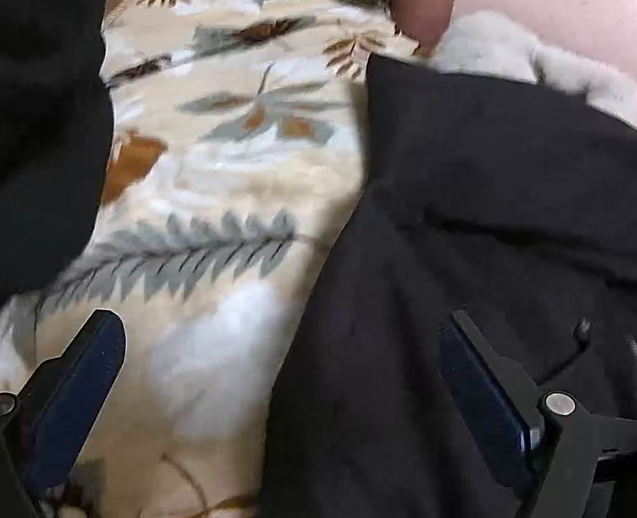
<question>So how far away from us is the point at (379, 368) in this picture?</question>
<answer>About 8.6 inches.</answer>
<question>So how far away from us is the point at (395, 170) in this picture?</question>
<answer>About 12.1 inches.</answer>
<question>So how far away from us is the point at (159, 317) in this picture?</question>
<answer>About 9.8 inches.</answer>
<question>So how far away from us is the point at (62, 187) in this picture?</question>
<answer>About 9.9 inches.</answer>
